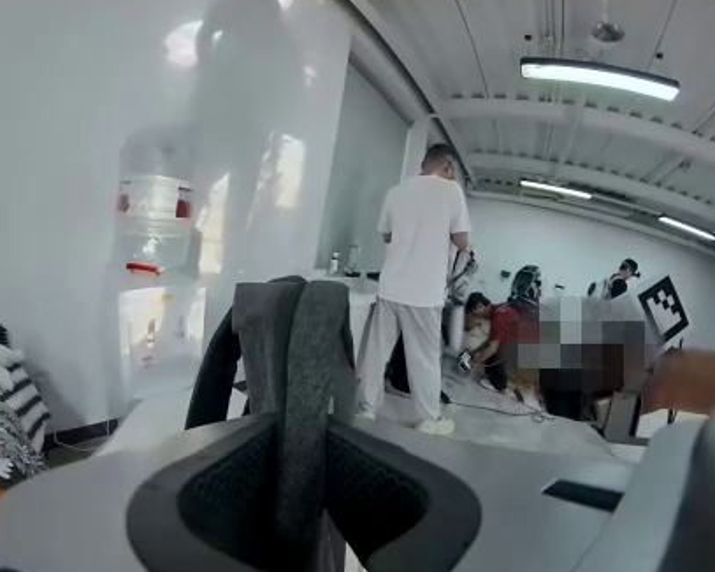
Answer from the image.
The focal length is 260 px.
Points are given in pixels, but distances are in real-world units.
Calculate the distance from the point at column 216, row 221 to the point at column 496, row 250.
Somewhere around 553 cm.
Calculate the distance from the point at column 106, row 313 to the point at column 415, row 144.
Somewhere around 352 cm.
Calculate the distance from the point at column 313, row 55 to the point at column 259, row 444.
Somewhere around 186 cm.
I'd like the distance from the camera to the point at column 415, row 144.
Roughly 317 cm.
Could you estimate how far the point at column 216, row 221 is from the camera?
It's about 107 cm away.
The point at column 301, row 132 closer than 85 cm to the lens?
no
